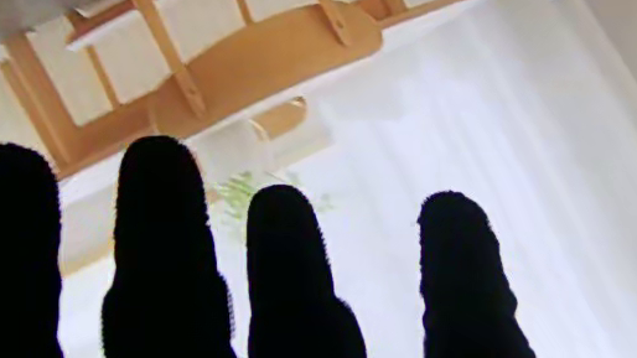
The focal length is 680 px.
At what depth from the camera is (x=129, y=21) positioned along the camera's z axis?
49.8 cm

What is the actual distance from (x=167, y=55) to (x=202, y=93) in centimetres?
4.0

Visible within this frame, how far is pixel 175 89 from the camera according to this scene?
0.49m

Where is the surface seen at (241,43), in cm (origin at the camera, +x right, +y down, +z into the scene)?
(-5.6, -9.9, 48.7)

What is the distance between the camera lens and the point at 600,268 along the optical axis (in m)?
0.47

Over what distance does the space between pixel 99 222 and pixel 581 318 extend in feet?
1.10

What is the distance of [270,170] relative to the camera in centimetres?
47.4

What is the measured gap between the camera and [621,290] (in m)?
0.47

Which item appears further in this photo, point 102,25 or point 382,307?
point 102,25

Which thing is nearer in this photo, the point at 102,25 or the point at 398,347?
the point at 398,347

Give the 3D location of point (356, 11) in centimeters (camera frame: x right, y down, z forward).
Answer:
(2.8, -12.4, 48.9)

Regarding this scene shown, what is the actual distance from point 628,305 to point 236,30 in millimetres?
336

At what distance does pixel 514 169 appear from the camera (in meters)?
0.47

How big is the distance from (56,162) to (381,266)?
0.785 feet

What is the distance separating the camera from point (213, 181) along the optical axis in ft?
1.56

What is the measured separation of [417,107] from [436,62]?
0.04 metres

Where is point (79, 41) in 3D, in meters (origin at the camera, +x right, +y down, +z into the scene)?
(-0.174, -0.102, 0.499)

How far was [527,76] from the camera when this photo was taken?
19.14 inches

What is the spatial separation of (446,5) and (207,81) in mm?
185

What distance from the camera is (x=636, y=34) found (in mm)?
493
